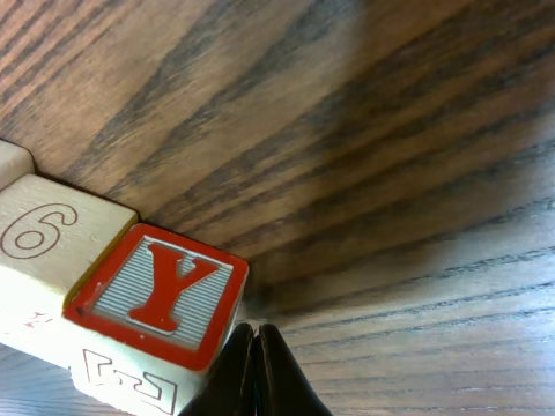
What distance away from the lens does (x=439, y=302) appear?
0.079 meters

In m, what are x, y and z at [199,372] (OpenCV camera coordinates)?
(-0.014, 0.030, 0.068)

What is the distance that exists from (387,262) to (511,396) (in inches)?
1.86

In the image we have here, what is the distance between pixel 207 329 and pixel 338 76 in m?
0.053

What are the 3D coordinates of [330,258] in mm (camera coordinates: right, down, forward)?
(11, 11, 81)

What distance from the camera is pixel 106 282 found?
3.00 inches

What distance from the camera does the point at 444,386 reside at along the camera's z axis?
0.095 meters

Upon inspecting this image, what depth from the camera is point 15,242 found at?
75 millimetres

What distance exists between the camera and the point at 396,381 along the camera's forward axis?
9.9cm

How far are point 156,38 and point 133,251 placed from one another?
4.5 cm

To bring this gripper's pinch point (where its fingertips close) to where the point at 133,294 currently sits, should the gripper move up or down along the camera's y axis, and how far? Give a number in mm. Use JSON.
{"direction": "up", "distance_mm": 17}

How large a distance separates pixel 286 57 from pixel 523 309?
0.211 ft

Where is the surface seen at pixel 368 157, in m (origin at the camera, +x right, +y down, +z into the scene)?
(0.015, -0.009, 0.065)

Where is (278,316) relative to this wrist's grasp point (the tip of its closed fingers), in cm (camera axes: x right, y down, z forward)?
(0.6, -0.6, 0.3)

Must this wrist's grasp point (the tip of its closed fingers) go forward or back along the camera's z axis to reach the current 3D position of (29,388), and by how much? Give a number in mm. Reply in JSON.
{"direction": "forward", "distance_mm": 116}

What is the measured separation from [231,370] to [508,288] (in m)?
0.053

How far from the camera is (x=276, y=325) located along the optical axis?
0.329 ft

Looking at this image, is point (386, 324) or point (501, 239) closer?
point (501, 239)

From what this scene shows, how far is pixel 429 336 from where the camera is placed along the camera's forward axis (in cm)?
8.6

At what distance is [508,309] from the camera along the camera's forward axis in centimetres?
7.5

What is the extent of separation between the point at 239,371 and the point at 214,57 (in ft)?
0.182

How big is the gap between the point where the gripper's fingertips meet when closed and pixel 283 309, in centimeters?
1.2

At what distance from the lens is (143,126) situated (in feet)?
0.245

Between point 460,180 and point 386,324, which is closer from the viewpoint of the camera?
point 460,180
